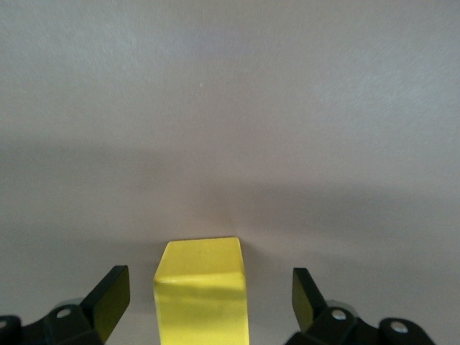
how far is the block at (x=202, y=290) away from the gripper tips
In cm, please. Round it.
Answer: It measures 2 centimetres.
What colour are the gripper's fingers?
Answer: Mostly black
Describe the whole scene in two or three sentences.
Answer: A yellow block sits on a plain, pale grey surface at the bottom of the view, between two black gripper fingers. Soft, blurry shadows stretch across the surface, and the rest of it is empty.
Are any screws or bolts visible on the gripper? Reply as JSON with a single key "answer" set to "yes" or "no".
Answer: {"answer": "yes"}
